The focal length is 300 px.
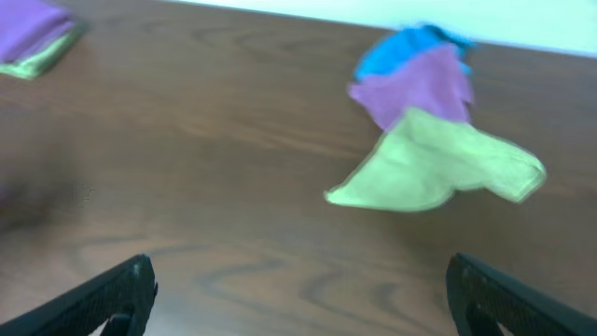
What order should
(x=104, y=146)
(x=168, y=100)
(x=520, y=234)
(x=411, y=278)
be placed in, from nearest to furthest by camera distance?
(x=411, y=278) → (x=520, y=234) → (x=104, y=146) → (x=168, y=100)

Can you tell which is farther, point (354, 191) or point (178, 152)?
point (178, 152)

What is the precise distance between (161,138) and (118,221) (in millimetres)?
150

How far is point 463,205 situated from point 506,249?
0.264ft

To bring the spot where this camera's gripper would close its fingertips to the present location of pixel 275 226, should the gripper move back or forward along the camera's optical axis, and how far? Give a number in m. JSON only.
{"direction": "forward", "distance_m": 0.345}

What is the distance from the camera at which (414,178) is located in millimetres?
455

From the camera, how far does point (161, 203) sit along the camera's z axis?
1.490 feet

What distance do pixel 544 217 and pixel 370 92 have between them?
32.7 centimetres

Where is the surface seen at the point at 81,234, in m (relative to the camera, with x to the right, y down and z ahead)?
(-0.306, 0.097, 0.429)

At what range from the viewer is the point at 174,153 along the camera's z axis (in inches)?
19.54

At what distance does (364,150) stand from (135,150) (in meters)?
0.378

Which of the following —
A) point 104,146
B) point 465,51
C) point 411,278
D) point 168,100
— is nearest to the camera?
point 411,278

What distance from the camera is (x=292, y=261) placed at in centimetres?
41.6

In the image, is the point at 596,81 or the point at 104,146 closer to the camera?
the point at 104,146

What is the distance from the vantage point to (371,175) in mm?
465

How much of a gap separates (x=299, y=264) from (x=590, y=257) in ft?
1.353

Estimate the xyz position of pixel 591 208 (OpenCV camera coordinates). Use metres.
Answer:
(0.454, 0.064, 0.461)

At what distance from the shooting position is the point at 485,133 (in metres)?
0.525

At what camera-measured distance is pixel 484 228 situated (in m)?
0.443

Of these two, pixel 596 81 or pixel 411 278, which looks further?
pixel 596 81

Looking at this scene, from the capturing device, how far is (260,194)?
46.4 cm

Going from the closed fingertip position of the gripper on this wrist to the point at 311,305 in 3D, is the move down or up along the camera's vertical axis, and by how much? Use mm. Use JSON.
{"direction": "down", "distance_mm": 145}

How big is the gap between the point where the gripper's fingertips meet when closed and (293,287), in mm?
330

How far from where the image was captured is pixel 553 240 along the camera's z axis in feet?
1.432

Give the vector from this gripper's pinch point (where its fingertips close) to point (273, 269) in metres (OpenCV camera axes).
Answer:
(-0.030, 0.105, 0.316)

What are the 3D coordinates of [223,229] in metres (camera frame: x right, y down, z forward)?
(-0.104, 0.090, 0.436)

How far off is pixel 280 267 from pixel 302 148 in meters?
0.193
